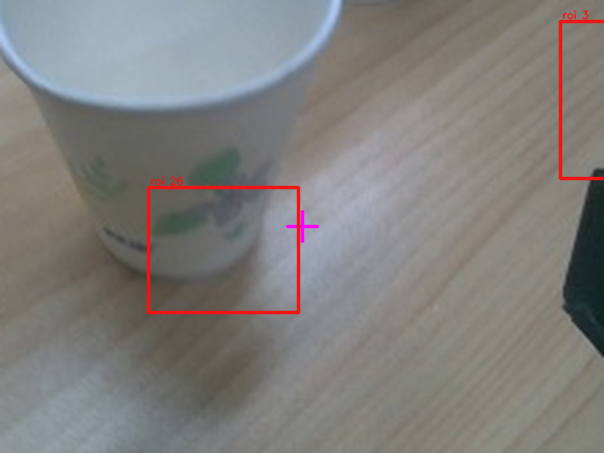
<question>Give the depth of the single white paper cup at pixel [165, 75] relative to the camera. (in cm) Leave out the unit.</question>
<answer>17.0</answer>
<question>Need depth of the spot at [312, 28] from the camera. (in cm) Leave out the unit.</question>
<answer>13.1</answer>
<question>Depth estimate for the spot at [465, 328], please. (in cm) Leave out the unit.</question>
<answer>17.4</answer>
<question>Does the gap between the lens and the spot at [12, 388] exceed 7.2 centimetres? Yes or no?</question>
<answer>Yes</answer>
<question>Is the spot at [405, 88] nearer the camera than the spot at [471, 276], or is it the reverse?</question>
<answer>spot at [471, 276]</answer>
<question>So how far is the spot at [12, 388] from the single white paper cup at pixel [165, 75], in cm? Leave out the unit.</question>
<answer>9.6</answer>
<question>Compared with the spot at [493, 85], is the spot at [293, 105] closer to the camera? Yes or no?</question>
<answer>Yes</answer>
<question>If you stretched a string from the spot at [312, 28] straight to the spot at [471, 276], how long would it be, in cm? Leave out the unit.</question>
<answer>9.2</answer>
